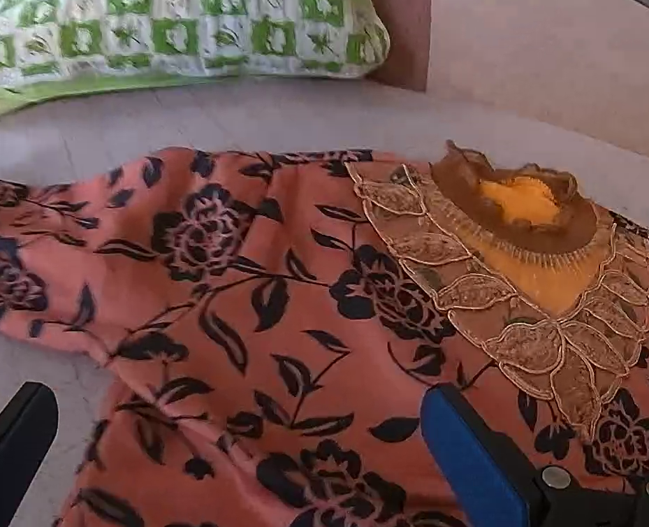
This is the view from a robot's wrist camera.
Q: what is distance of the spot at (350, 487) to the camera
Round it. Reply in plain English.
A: I'd say 15 cm.
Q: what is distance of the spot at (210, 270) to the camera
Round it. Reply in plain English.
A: I'd say 24 cm.
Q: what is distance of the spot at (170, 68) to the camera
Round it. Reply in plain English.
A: I'd say 37 cm.
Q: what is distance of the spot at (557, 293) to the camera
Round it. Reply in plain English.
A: I'd say 26 cm.
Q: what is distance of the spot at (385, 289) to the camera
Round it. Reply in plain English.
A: I'd say 25 cm.
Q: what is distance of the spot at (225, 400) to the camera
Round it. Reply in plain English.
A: I'd say 18 cm.
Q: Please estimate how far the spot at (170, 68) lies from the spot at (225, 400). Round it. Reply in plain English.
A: They're about 34 cm apart.
